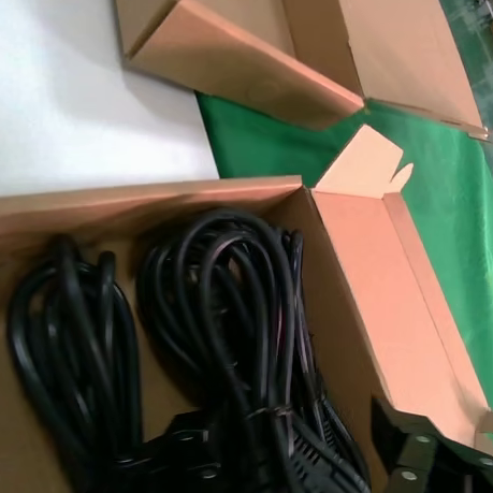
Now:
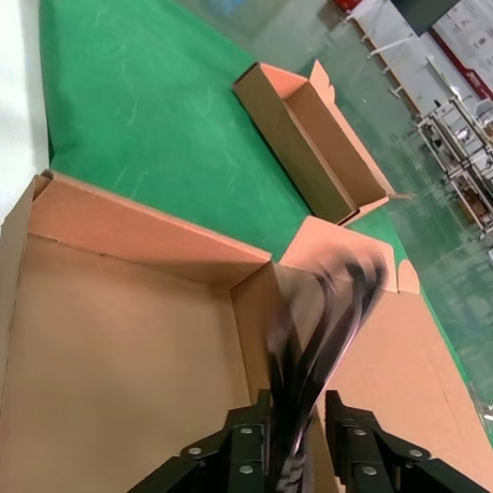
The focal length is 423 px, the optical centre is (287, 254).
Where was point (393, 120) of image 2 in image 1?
out of view
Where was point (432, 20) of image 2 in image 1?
out of view
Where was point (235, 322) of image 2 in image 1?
out of view
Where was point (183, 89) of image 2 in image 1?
out of view
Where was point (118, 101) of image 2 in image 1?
out of view
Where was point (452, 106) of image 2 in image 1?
out of view
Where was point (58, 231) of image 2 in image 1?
out of view
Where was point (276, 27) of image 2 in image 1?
out of view
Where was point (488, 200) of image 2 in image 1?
out of view
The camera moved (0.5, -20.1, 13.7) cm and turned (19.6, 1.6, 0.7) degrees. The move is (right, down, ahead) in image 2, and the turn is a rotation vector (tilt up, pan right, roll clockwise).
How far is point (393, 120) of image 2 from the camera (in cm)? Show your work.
Same point in image 1: out of view, so can't triangulate
Depth ≈ 501.2 cm
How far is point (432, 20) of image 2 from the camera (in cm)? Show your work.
Same point in image 1: out of view, so can't triangulate
Depth ≈ 581.2 cm
